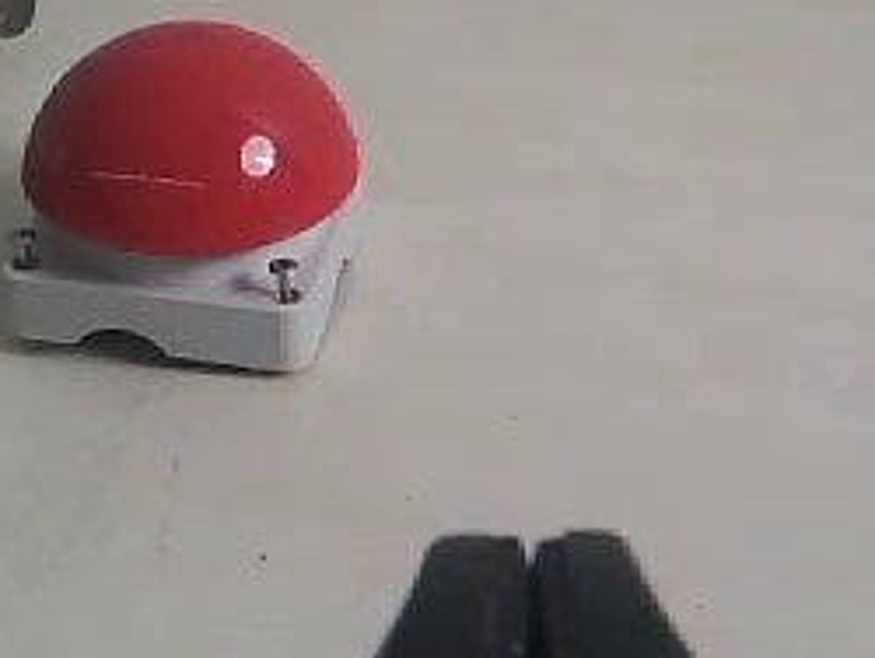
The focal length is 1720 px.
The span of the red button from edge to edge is 87 millimeters.
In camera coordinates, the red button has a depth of 449 millimeters.
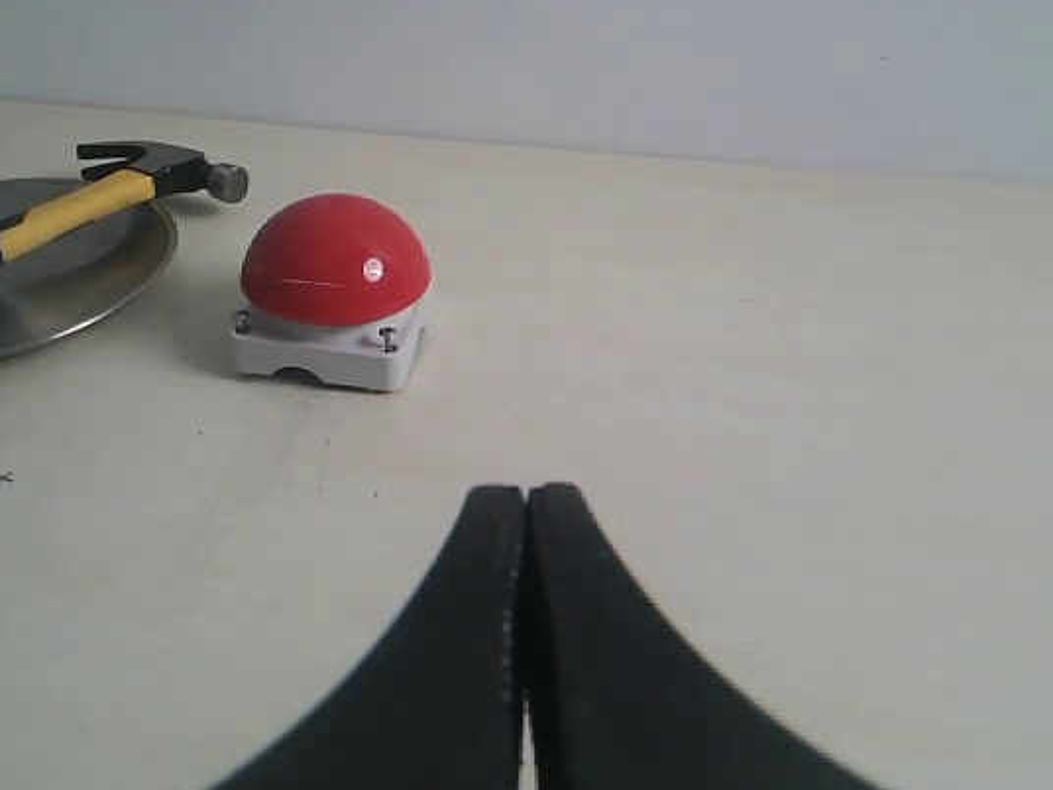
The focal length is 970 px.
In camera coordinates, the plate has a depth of 542 millimeters.
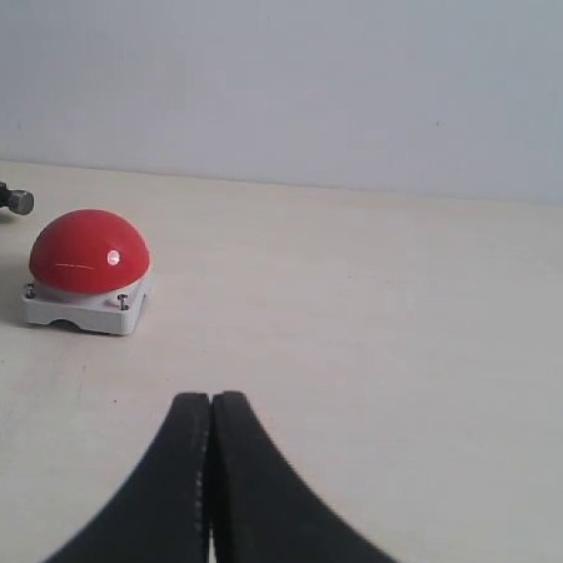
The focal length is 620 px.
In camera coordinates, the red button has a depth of 450 millimeters.
